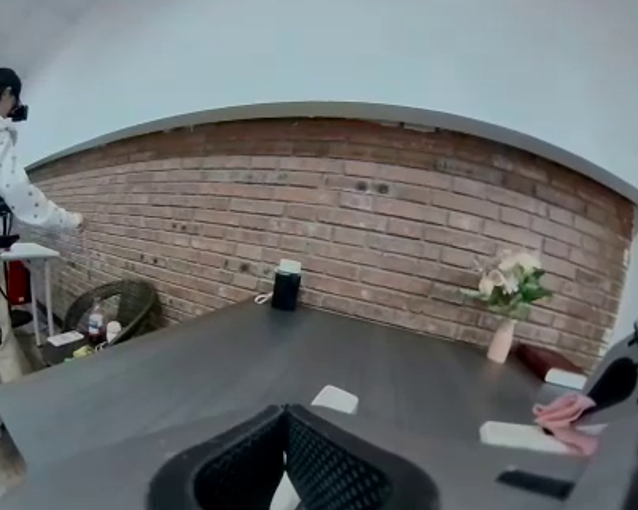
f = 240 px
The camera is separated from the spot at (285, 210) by 87.0 centimetres.
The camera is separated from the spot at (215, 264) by 92.8 centimetres.
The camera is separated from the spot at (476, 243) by 73.9 centimetres.
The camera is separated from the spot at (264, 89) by 73.3 centimetres.
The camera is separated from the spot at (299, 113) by 78.2 centimetres.
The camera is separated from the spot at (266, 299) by 77.9 centimetres.
